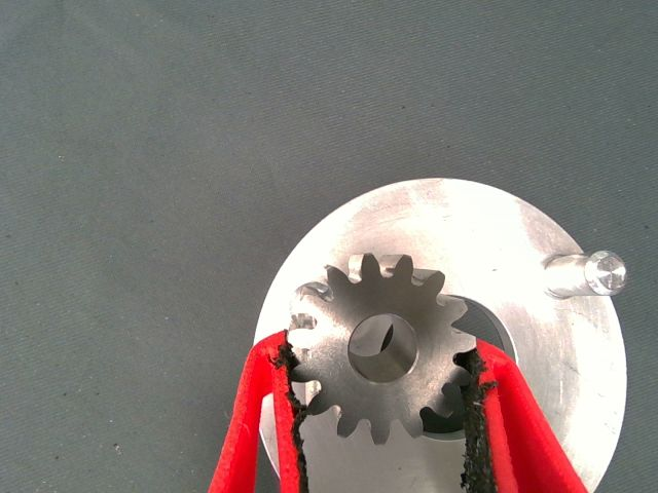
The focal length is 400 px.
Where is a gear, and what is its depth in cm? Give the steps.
Location: (382, 387)
Endpoints: (382, 258), (382, 443)
Size in pixels = 443 - 258 = 185 px
True size ~ 4.0 cm
Depth = focal length * true size / size in pixels = 400 * 4.0 / 185 = 8.6 cm
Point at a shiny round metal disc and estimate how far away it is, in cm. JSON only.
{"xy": [467, 230], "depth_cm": 14.2}
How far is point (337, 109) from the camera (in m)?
0.154
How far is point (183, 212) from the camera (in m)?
0.143
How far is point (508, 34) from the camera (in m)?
0.166
